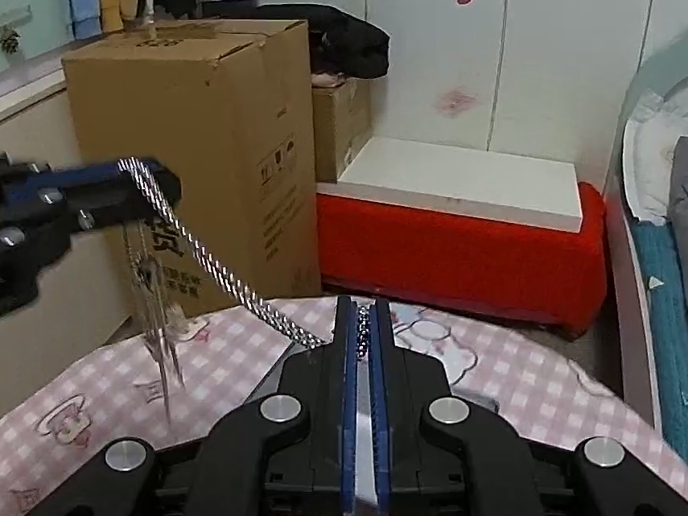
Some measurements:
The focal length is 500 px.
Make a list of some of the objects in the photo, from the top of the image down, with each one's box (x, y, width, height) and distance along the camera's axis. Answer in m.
1. large cardboard box: [64, 20, 256, 295]; 0.798 m
2. small cardboard box: [312, 78, 61, 105]; 1.240 m
3. white flat box: [318, 137, 264, 95]; 1.256 m
4. red storage bench: [317, 182, 291, 152]; 1.210 m

